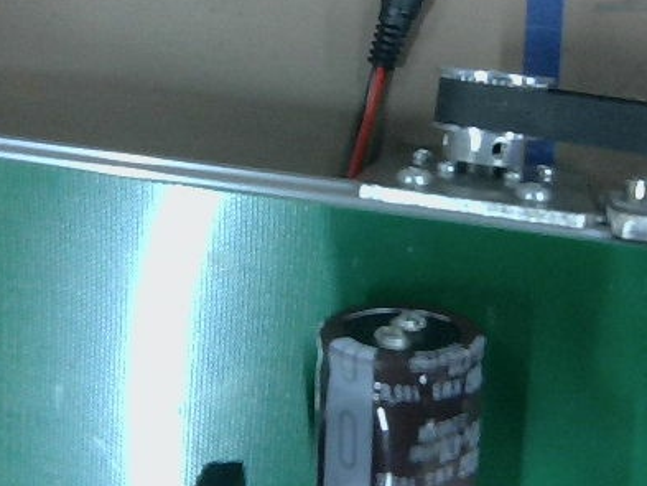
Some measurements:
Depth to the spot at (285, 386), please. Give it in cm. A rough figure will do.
I'd estimate 17 cm.
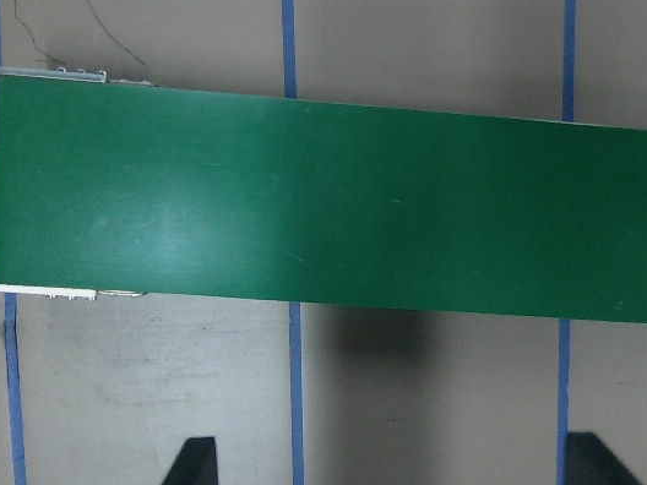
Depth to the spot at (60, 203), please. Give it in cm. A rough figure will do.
I'd estimate 42 cm.
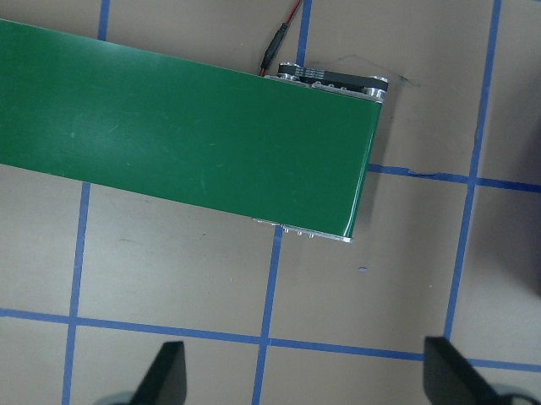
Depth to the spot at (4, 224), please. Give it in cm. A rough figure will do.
I'd estimate 48 cm.
